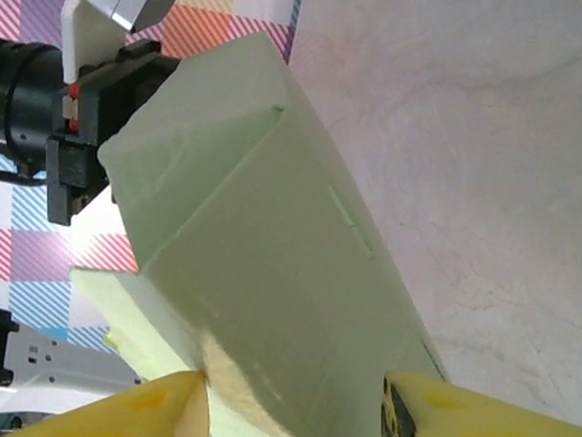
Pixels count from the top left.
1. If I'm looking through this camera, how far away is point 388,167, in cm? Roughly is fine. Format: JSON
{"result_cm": 49}
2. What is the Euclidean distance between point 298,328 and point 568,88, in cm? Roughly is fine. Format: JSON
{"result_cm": 28}
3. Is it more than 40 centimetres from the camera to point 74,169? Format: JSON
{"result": false}
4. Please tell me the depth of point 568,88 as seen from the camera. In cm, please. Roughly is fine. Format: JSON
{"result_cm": 31}
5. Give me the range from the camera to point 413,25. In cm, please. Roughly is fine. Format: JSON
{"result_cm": 46}
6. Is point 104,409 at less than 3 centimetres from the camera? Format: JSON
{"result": false}
